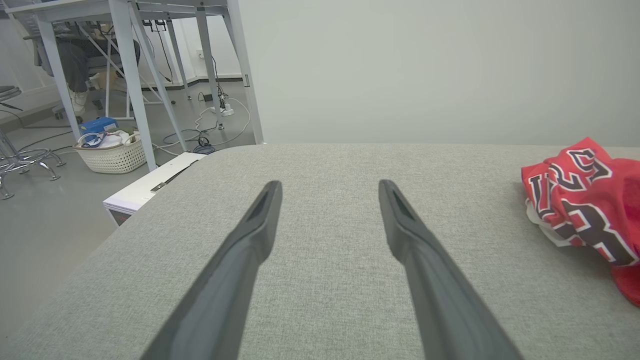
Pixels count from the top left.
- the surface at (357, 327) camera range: 19.4cm.
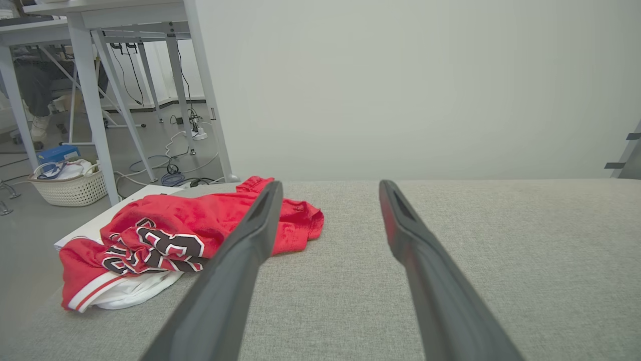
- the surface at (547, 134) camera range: 64.7cm.
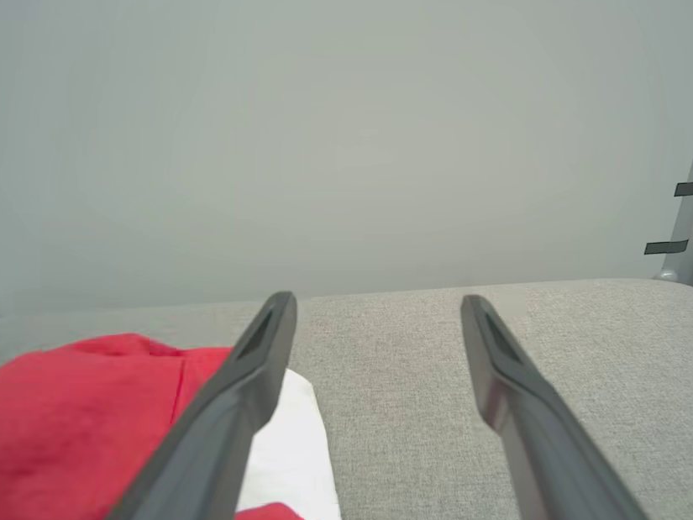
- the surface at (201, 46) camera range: 53.2cm.
